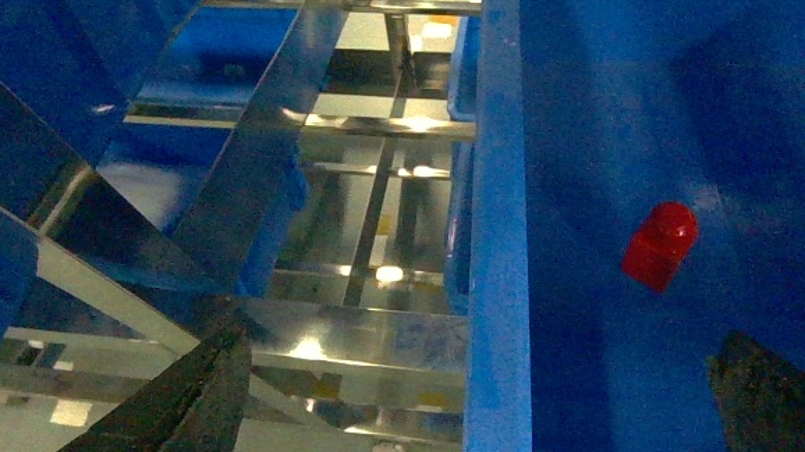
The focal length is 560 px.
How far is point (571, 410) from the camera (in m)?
0.315
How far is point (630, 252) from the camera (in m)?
0.355
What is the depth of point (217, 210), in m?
0.382
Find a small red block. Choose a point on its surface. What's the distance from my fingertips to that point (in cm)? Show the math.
Where the fingertips would meet: pixel (480, 343), depth: about 10.1 cm
Small red block: pixel (662, 245), depth: about 33.2 cm
Ahead = object depth - fingertip depth = 33.2 - 10.1 = 23.1 cm
Right of the fingertips: about 12.9 cm
Down from the fingertips: about -0.6 cm
Distance = sqrt(ahead^2 + right^2 + down^2) = sqrt(23.1^2 + 12.9^2 + (-0.6)^2) = 26.5 cm
